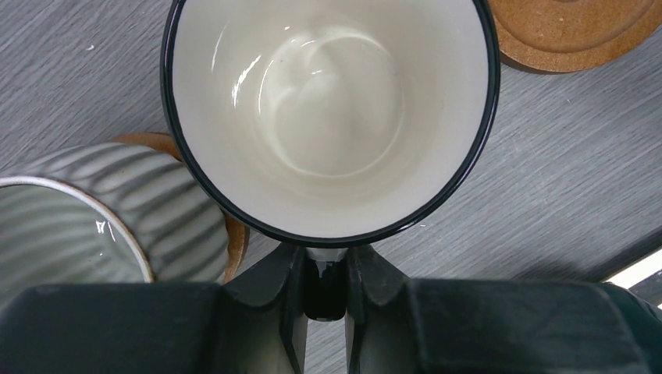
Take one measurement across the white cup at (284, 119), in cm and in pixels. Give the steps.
True size ~ 7.9 cm
Endpoints: (179, 119), (480, 119)
Apparent size = 480 - 179 = 301 px
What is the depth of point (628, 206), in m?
0.193
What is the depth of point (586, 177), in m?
0.191
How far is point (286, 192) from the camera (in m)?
0.102
